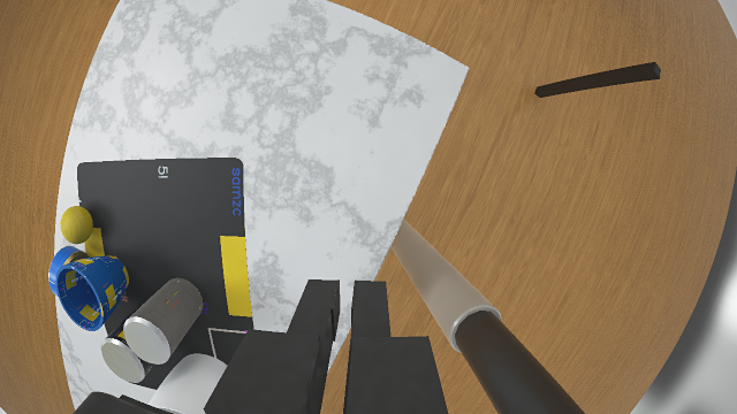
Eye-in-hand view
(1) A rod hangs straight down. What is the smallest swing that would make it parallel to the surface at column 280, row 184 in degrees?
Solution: 90 deg
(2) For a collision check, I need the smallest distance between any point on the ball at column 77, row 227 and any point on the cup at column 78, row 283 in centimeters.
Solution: 3 centimetres
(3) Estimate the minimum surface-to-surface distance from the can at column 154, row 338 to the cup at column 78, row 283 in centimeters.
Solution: 5 centimetres
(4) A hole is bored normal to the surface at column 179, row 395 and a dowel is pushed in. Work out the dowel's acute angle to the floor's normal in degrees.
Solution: 89 deg
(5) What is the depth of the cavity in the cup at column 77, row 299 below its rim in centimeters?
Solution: 9 centimetres
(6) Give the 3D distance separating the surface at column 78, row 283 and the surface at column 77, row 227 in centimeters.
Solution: 9 centimetres
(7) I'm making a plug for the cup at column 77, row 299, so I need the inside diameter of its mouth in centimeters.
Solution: 9 centimetres
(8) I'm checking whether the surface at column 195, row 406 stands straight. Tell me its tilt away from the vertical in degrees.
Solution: 0 deg
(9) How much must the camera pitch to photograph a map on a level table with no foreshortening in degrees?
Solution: 13 deg
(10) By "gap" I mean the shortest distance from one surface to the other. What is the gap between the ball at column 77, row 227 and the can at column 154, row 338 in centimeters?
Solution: 14 centimetres
